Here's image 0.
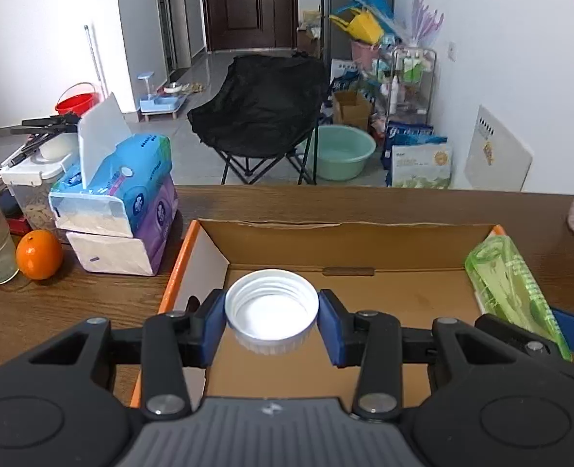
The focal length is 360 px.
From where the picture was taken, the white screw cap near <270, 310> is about 15 centimeters away.
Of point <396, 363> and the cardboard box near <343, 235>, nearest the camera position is point <396, 363>.
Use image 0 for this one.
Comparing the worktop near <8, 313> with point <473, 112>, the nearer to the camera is the worktop near <8, 313>.
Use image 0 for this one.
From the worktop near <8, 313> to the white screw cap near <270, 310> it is 39 centimeters.
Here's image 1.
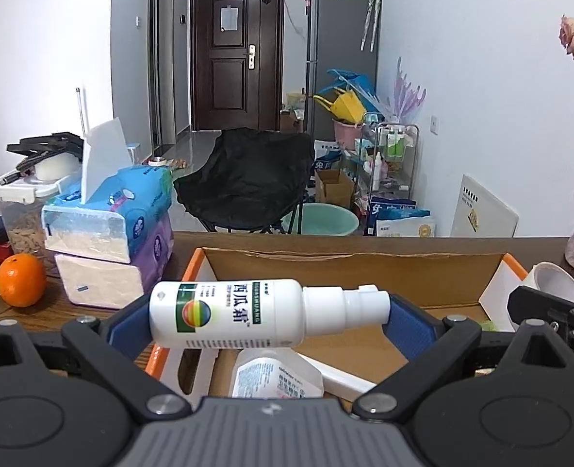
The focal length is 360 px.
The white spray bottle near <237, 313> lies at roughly 13 centimeters from the camera.
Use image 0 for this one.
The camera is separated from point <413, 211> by 49 centimeters.
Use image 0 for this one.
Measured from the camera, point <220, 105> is 151 centimeters away.
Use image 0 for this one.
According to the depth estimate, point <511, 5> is 91 centimeters from the camera.
